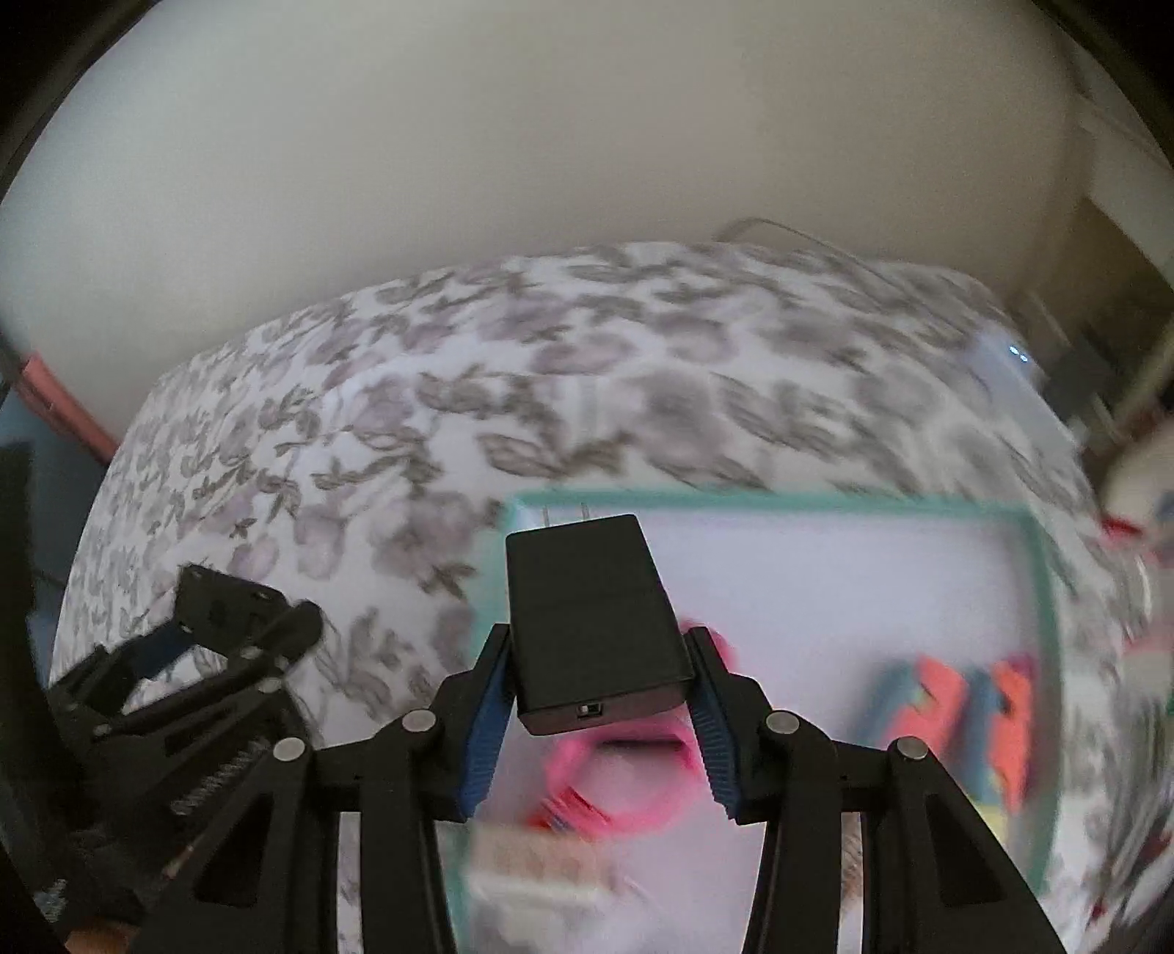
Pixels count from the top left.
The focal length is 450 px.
From the image, the width of the black adapter is estimated at 4 centimeters.
